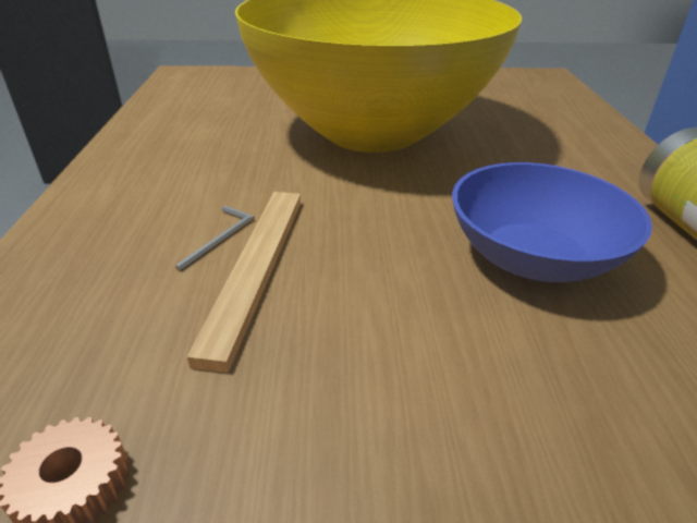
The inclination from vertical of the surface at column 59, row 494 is 90°.
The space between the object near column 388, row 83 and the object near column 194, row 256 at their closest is 10.3 cm.
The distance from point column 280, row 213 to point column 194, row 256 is 7.0 cm.
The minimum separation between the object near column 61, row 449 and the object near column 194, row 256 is 12.1 cm.
